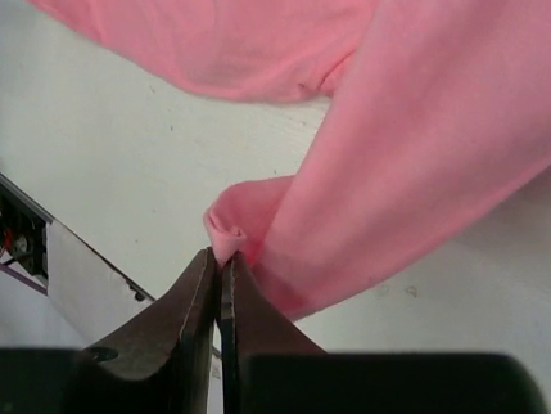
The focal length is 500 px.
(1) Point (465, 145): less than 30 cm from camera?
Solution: Yep.
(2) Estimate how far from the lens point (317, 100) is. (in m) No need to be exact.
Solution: It's about 0.25 m away.
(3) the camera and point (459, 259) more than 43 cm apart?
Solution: Nope.
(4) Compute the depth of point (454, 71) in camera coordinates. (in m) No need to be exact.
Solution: It's roughly 0.18 m from the lens.
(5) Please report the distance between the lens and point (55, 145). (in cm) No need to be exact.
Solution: Looks like 46 cm.
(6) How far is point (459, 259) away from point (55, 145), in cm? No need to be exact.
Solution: roughly 38 cm
